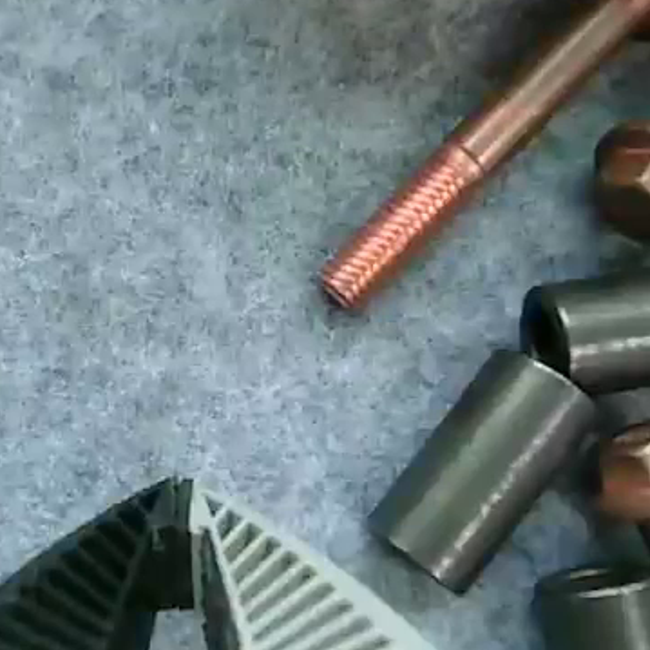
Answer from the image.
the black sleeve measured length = 3.2cm.
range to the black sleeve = 11.1cm.
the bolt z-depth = 11.5cm.
